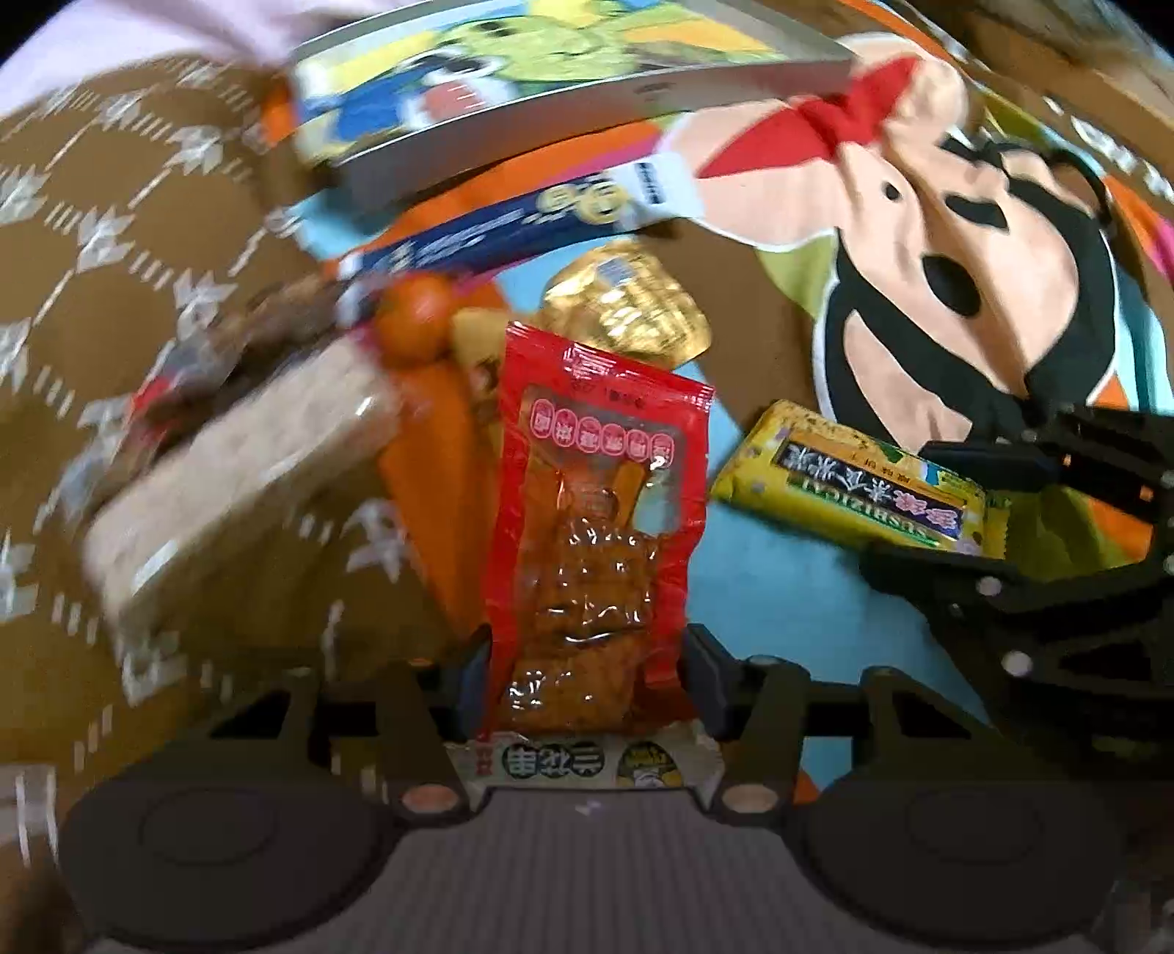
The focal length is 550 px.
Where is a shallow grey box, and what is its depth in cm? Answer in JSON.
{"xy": [381, 173], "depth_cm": 20.2}
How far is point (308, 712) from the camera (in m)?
0.073
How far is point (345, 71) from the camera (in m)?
0.278
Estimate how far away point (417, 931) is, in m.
0.038
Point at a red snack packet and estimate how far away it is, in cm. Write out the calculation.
Pixel: (601, 501)
Edge pixels: (583, 730), (609, 353)
Size in the image = √((609 − 583)² + (730 − 353)²) = 378 px
Real size ≈ 10.1 cm
Depth = focal length × real size / size in the image = 550 × 10.1 / 378 = 14.7 cm
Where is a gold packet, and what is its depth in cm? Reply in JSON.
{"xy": [617, 303], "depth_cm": 20.3}
